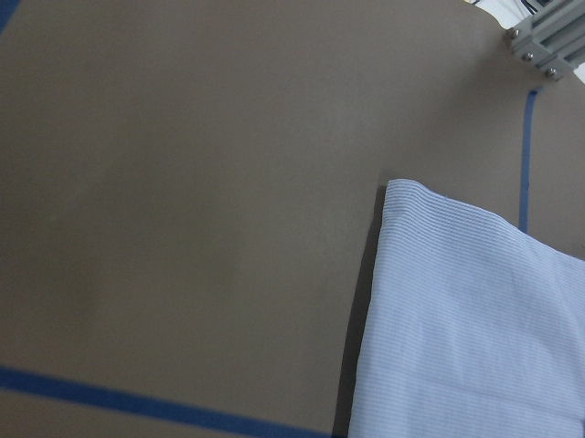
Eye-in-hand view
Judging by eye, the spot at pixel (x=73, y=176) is 0.235 m from the camera.
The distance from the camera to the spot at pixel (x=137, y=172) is 0.249 m.
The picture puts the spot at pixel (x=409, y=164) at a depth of 0.333 m.
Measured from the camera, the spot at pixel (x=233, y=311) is 0.251 m away.
